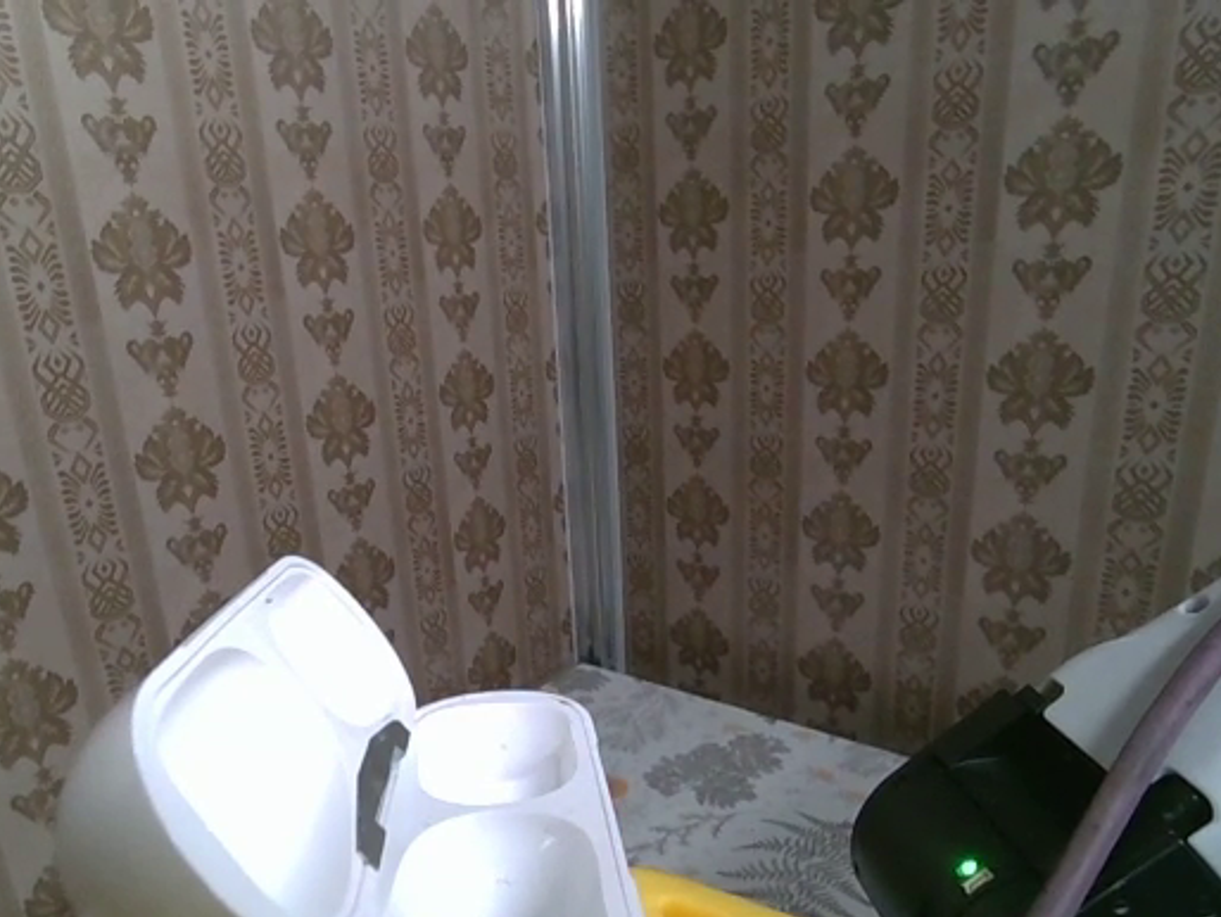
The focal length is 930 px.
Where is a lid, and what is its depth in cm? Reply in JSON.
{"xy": [271, 723], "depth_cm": 6.9}
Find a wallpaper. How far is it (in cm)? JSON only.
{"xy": [119, 302], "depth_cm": 59.4}
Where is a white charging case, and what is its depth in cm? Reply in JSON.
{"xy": [255, 837], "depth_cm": 5.8}
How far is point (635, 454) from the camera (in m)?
0.922
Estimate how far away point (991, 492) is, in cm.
69.9
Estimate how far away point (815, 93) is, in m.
0.703
